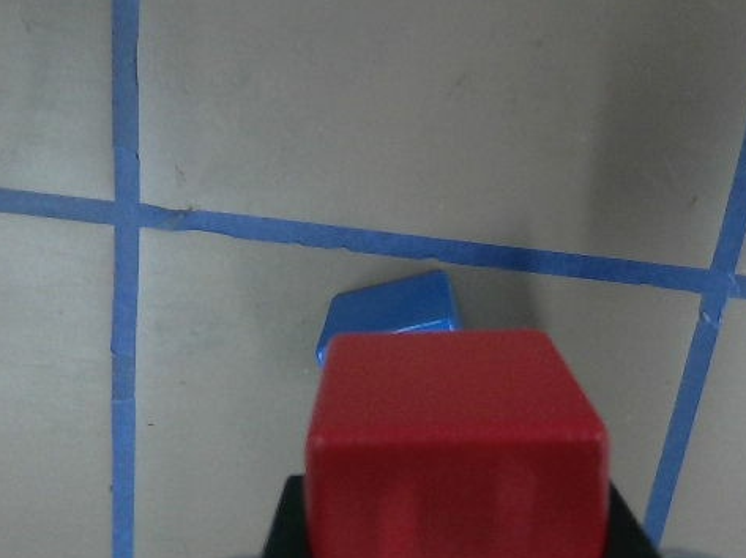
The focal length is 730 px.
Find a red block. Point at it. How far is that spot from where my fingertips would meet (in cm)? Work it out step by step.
Where the fingertips would meet: pixel (445, 513), depth ≈ 16.0 cm
Red block: pixel (456, 478), depth ≈ 11.7 cm
Forward = object depth − fingertip depth = 11.7 − 16.0 = -4.3 cm
Right of the fingertips ≈ -0.1 cm
Down from the fingertips ≈ -2.1 cm
Distance = √(forward² + right² + down²) = √((-4.3)² + (-0.1)² + (-2.1)²) = 4.8 cm
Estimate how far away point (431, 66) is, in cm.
26.9
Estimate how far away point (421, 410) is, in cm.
12.4
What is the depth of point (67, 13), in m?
0.267
